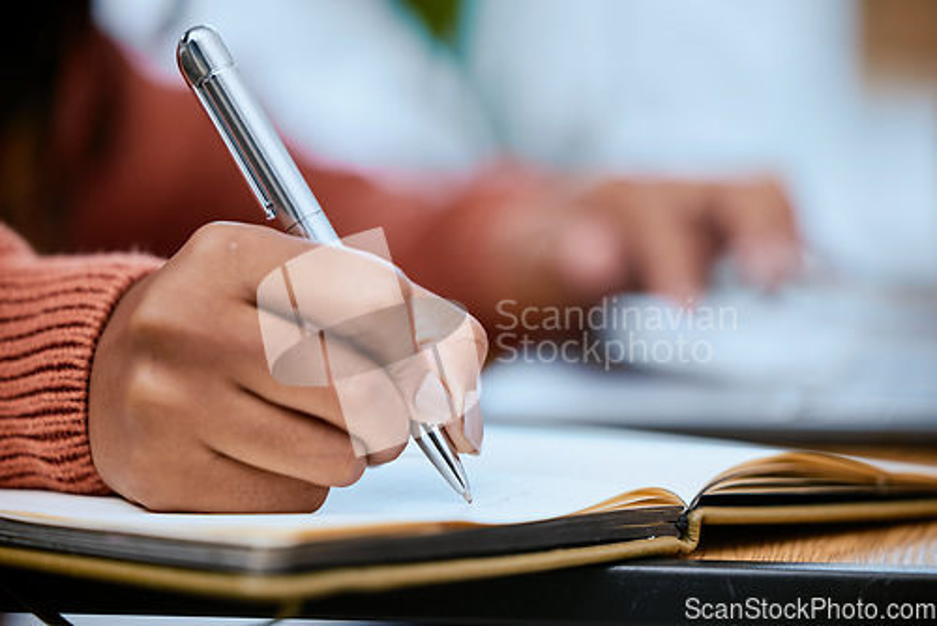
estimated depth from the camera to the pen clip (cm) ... 32
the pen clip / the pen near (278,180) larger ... pen
